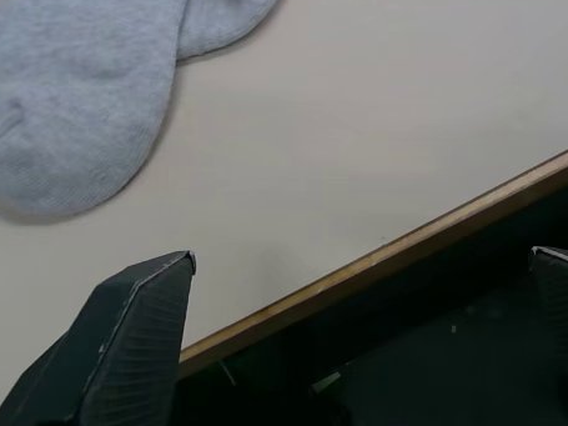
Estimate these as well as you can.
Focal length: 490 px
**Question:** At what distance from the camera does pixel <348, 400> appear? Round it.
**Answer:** 86 centimeters

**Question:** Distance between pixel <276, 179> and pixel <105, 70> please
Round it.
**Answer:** 8 centimeters

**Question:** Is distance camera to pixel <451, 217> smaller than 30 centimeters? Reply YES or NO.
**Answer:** YES

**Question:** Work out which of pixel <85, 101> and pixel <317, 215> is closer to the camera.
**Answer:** Pixel <317, 215>

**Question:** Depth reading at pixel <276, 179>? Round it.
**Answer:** 16 centimeters

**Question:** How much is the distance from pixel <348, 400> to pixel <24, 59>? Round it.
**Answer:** 80 centimeters

